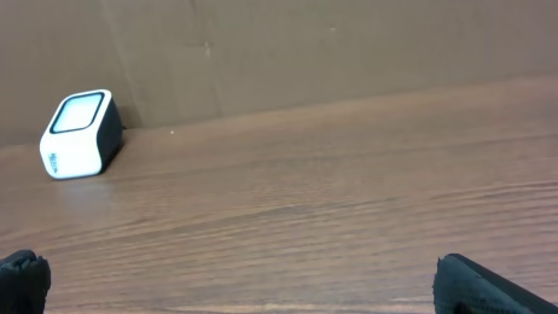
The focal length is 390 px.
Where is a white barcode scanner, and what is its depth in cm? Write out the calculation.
Position in the image: (81, 141)
Edges: (41, 142), (122, 127)
Apparent span = √((122 − 41)² + (142 − 127)²) = 82 px
Actual span ≈ 12.1 cm
Distance from the camera = focal length × actual span / apparent span = 390 × 12.1 / 82 = 57.5 cm
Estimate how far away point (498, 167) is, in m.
0.39
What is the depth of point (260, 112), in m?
0.64
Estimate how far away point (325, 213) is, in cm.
38.7
